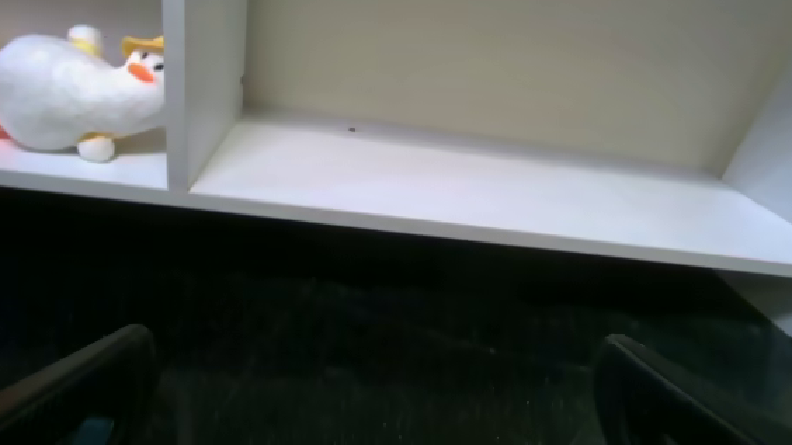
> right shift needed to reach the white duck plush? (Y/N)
N
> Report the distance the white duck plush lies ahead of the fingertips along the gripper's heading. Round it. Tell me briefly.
Roughly 21 cm.
